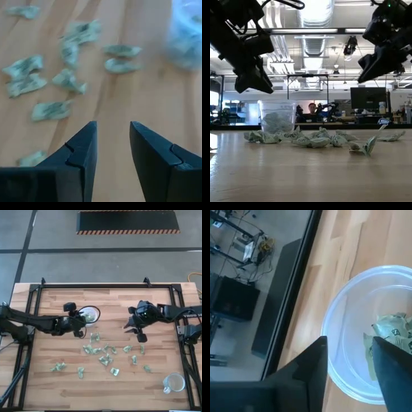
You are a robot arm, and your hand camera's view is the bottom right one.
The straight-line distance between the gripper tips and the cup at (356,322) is 7.4cm.
